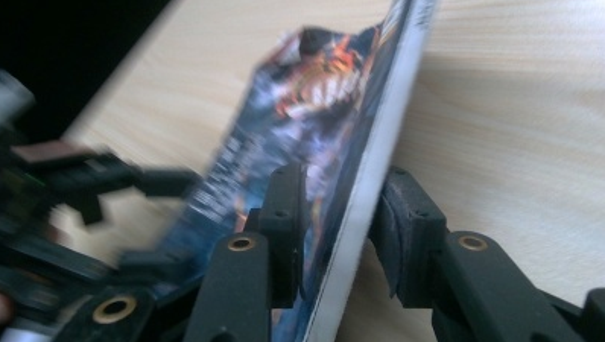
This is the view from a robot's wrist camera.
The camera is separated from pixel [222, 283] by 56 mm.
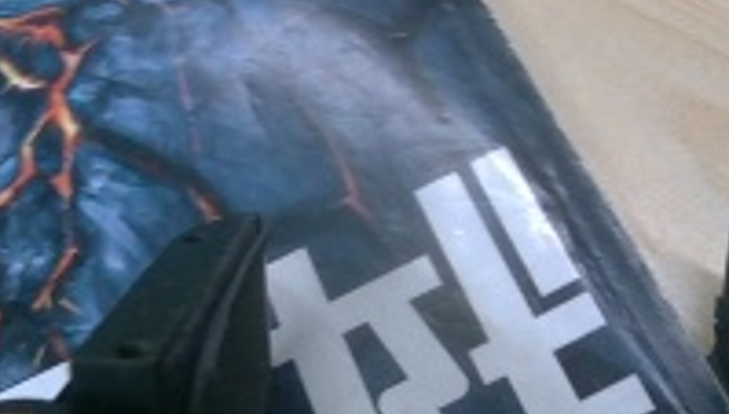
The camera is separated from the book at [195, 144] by 123 mm.
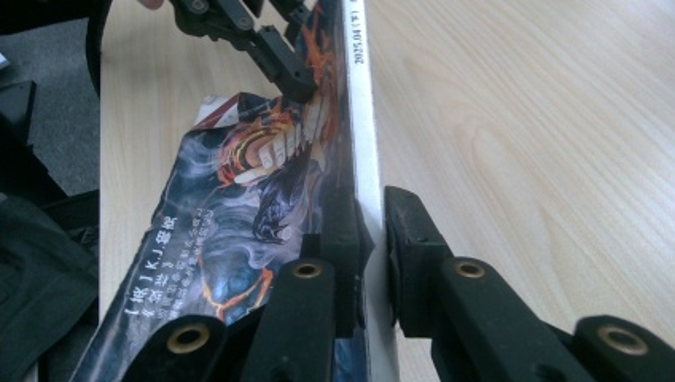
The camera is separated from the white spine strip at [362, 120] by 97 mm.
